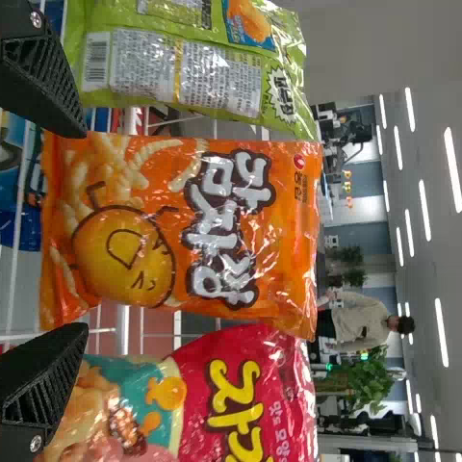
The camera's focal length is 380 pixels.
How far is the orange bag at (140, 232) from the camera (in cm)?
29.4
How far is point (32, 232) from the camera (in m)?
0.337
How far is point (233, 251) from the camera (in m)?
0.287
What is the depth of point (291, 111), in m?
0.348
